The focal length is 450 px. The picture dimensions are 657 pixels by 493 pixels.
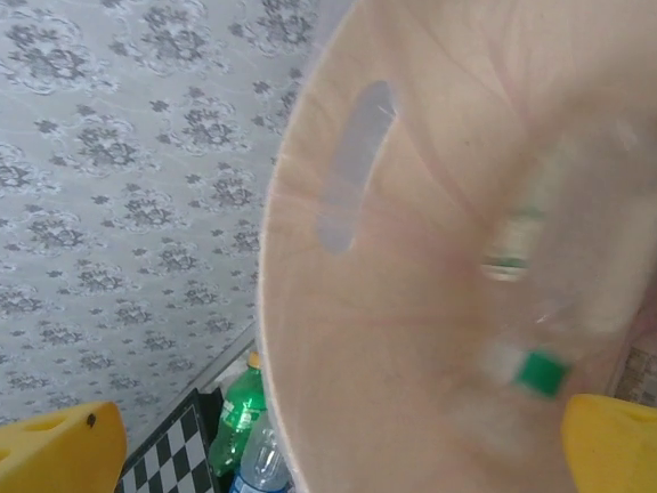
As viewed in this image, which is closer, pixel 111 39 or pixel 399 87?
pixel 399 87

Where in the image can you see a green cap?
(537, 371)

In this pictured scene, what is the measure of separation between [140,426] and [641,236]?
86.3 cm

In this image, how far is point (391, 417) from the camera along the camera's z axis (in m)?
0.197

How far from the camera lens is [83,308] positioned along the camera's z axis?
0.534 m

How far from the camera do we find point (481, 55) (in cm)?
22.2

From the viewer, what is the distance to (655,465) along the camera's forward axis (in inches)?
2.60

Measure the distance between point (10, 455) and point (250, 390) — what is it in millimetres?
523

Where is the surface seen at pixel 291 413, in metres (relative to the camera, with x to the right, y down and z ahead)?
(-0.014, 0.062, 0.165)

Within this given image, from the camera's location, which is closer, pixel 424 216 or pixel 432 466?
pixel 432 466

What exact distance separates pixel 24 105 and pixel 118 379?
47.5 centimetres

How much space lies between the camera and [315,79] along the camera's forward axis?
7.62 inches

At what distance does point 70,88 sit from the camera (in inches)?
13.37

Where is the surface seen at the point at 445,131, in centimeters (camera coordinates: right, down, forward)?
(6.5, -6.4, 24.7)

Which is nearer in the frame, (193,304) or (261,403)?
(261,403)

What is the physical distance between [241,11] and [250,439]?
457 millimetres

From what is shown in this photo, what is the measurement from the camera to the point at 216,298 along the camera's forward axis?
0.612 metres

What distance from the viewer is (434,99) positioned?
0.756ft
